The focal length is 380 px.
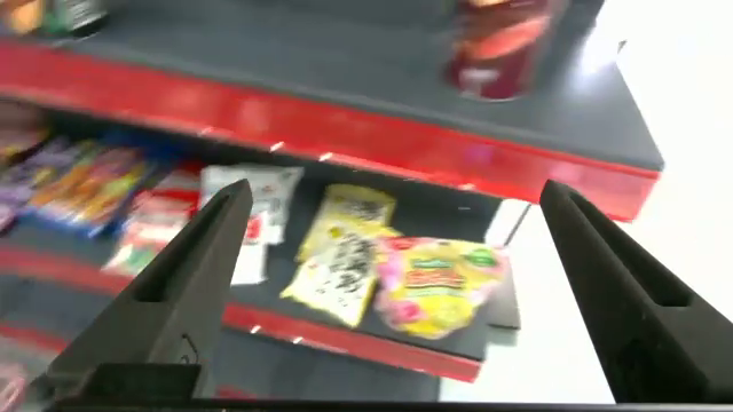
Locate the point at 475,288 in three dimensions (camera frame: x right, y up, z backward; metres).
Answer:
(0.156, -0.119, -0.533)

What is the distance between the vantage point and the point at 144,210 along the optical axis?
673 mm

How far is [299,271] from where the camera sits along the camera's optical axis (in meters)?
0.639

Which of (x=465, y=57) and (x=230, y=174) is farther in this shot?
(x=230, y=174)

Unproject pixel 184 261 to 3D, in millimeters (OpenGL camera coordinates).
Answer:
(-43, -14, -90)

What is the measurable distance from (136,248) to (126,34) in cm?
43.9

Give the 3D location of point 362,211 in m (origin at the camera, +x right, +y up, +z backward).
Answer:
(-0.006, -0.012, -0.730)

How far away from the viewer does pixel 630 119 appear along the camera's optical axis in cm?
29.7

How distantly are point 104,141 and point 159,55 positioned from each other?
603 mm

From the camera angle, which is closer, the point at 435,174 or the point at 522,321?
the point at 435,174

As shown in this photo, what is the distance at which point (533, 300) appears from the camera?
4.284 ft

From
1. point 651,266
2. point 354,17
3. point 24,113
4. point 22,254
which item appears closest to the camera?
point 651,266

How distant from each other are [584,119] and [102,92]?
1.249 feet

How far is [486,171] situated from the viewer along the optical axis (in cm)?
27.9

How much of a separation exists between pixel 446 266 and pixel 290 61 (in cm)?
33.2

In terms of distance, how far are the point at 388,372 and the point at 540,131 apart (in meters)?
0.825

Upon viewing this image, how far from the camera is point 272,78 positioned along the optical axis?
290mm

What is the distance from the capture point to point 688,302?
8.0 cm

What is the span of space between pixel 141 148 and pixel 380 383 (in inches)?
30.09

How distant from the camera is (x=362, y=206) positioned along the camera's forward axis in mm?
737

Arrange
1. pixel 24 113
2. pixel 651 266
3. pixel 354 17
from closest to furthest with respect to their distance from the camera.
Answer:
pixel 651 266, pixel 354 17, pixel 24 113

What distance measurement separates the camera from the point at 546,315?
127.2 cm
